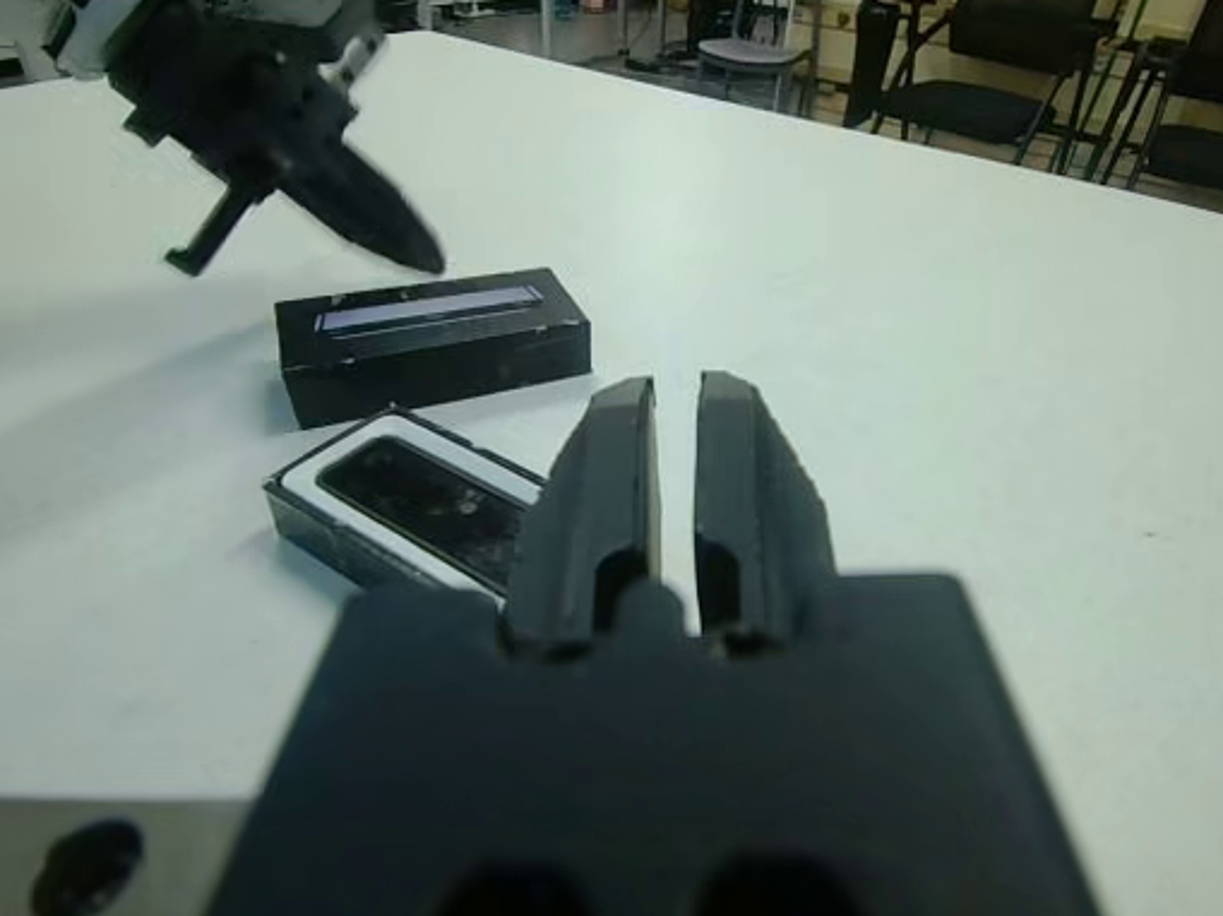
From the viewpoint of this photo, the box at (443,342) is 27 cm away.
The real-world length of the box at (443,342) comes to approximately 11 cm.
